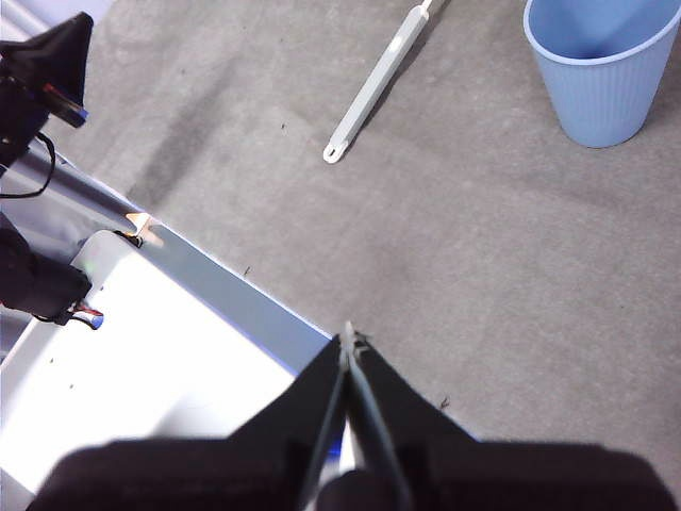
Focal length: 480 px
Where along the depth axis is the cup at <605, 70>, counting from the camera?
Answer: Approx. 263 mm
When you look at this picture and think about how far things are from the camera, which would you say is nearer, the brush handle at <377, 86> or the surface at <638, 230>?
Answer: The surface at <638, 230>
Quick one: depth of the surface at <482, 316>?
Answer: Approx. 342 mm
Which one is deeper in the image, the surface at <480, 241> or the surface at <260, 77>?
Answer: The surface at <260, 77>
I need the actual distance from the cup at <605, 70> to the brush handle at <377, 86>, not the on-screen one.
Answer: Approx. 219 mm
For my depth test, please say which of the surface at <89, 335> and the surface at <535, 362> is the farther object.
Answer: The surface at <89, 335>
